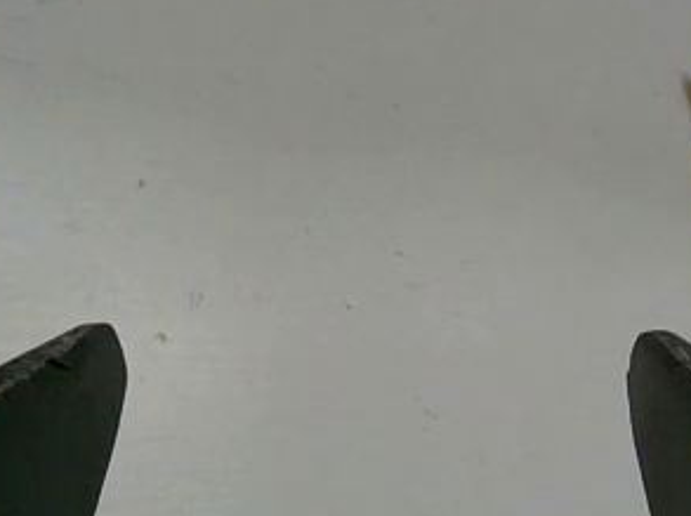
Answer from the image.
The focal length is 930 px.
(1) what is distance of the spot at pixel x=555, y=78 to the camera
(Unit: millimetres)
Solution: ~491 millimetres.
(2) What's the range from the camera to the spot at pixel x=397, y=187, in millimetres?
Solution: ~404 millimetres.
(3) Checking: how far is the spot at pixel x=100, y=3 from my camera right now, in millimetres?
Solution: ~342 millimetres.
(4) Say how far the spot at pixel x=116, y=222 is from the spot at pixel x=397, y=187. (Unit: millimetres)
Solution: ~131 millimetres.
